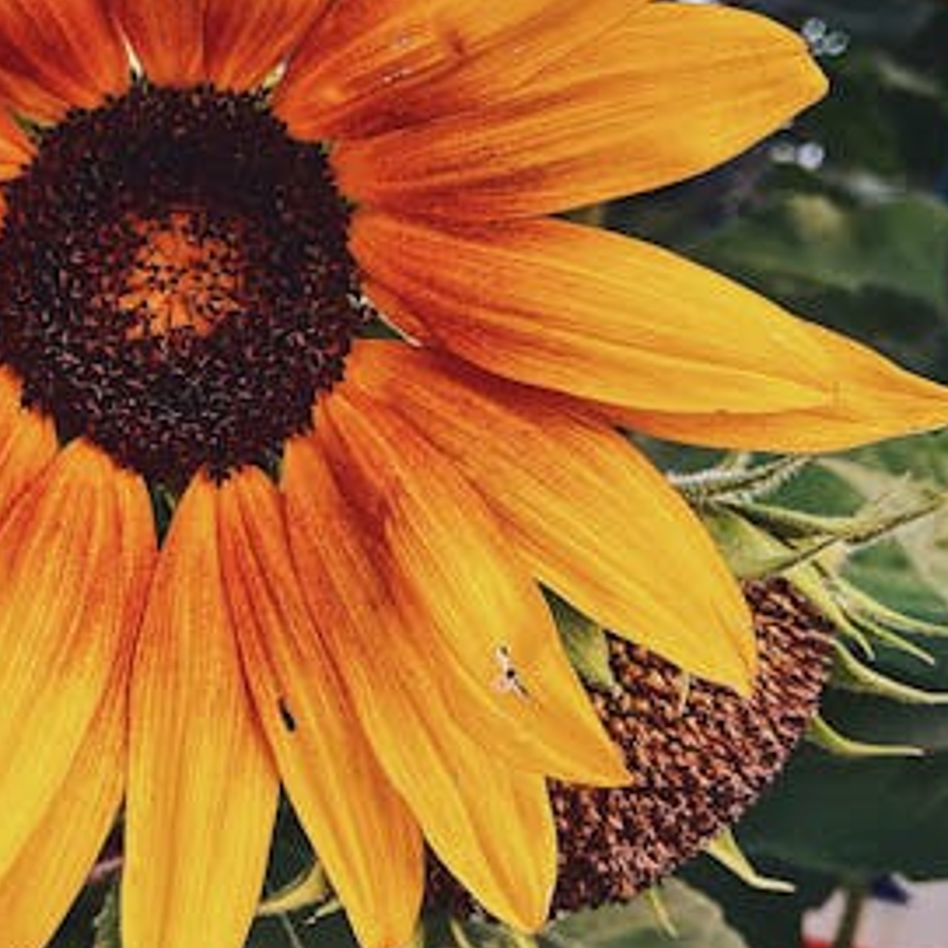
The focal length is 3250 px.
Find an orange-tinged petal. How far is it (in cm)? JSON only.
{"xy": [190, 788], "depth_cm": 32.0}
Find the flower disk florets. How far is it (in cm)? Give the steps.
Position in the image: (173, 281)
Endpoints: (145, 85), (197, 470)
Span in the image = √((197 - 145)² + (470 - 85)²) = 388 px
Physical span ≈ 4.2 cm
Distance from the camera = focal length · physical span / span in the image = 3250 · 4.2 / 388 = 35.2 cm
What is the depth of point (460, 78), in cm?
31.7
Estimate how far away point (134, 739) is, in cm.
32.4
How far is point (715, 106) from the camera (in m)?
0.31
